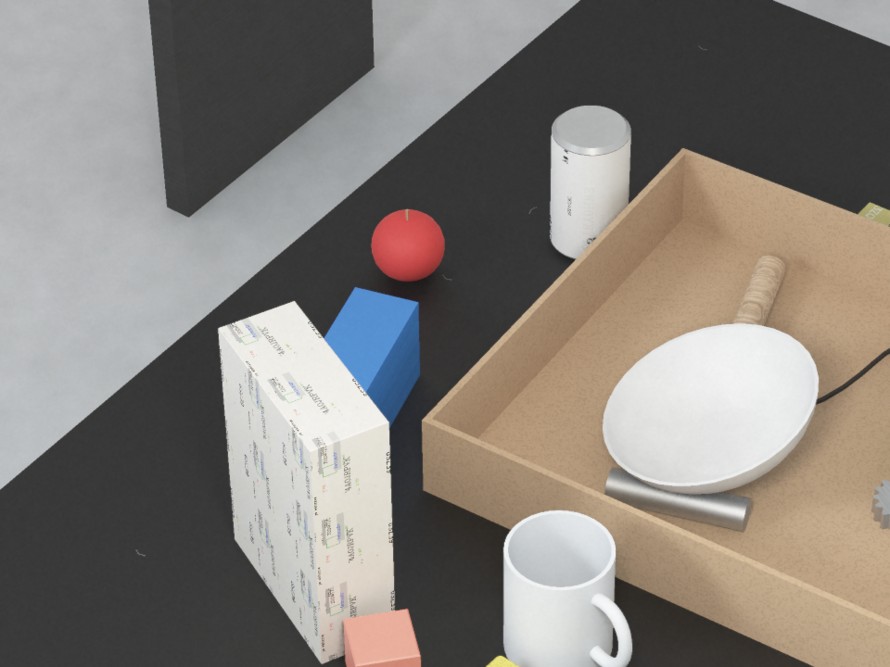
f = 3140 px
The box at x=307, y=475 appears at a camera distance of 2.20 meters.
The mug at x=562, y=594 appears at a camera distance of 2.24 meters.
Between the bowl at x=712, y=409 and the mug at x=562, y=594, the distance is 0.28 meters.
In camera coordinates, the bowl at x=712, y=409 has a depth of 2.46 meters.
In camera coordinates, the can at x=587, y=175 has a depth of 2.60 meters.
